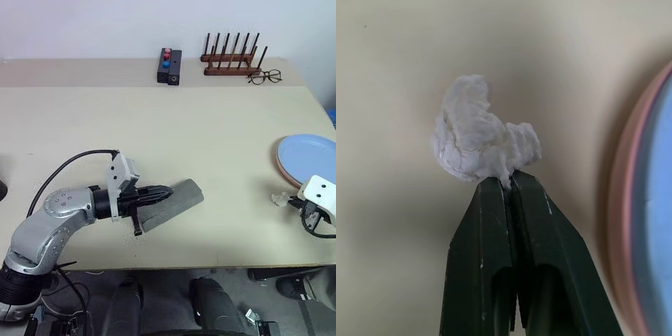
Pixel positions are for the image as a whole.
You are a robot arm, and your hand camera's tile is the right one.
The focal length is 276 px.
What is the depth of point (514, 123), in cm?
11.3
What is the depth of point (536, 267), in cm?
5.9
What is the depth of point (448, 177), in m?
0.104
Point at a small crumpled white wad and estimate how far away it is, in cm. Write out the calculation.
Position in the image: (479, 136)
Edges: (446, 170), (498, 118)
Span in pixels = sqrt((498 - 446)**2 + (170 - 118)**2) = 74 px
Physical span ~ 2.6 cm
Distance = focal length * physical span / span in pixels = 276 * 2.6 / 74 = 9.7 cm
